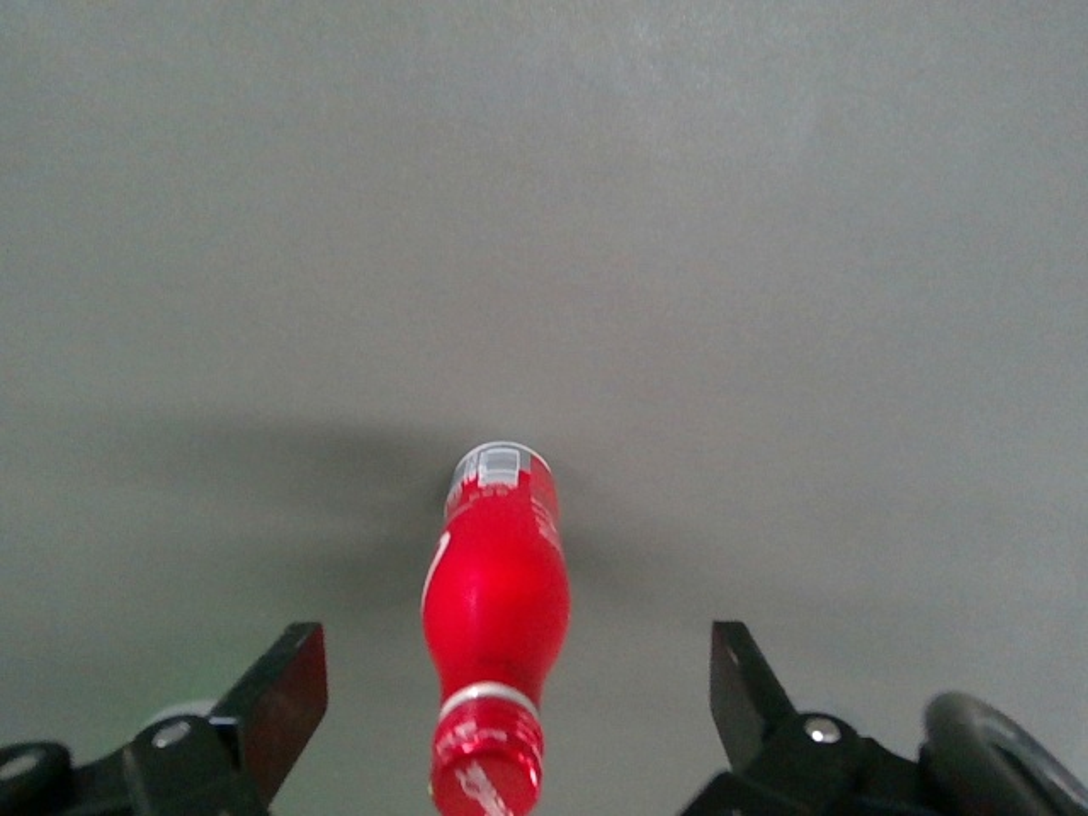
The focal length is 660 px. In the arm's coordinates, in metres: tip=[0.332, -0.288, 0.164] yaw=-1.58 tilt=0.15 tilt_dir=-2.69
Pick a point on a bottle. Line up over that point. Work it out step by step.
Bottle: at (497, 590)
Spot straight below the gripper: (508, 427)
Offset right in the picture ≈ -0.004 m
Offset up in the picture ≈ -0.012 m
Picture right, in the arm's axes = (cos(yaw), sin(yaw)) = (cos(-1.58), sin(-1.58)) = (-0.009, -1.000)
Picture up, in the arm's axes = (-sin(yaw), cos(yaw)) = (1.000, -0.009)
Move = offset right × picture right + offset up × picture up = -0.004 × (-0.009, -1.000) + (-0.012) × (1.000, -0.009) = (-0.012, 0.004) m
Goal = tip + move = (0.332, -0.288) + (-0.012, 0.004) = (0.320, -0.284) m
Distance to move = √((-0.012)² + 0.004²) = 0.013 m
Lined up before the move (within 0.02 m)? 0.013 < 0.02, so yes
